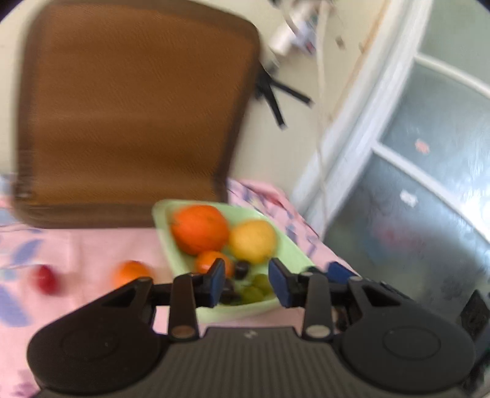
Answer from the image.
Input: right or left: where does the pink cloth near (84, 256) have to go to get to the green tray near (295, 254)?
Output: right
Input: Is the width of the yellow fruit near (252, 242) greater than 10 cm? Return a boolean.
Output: False
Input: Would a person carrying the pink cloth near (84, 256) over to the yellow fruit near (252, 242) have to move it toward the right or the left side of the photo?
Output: right
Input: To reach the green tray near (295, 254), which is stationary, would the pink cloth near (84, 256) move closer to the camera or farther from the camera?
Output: farther
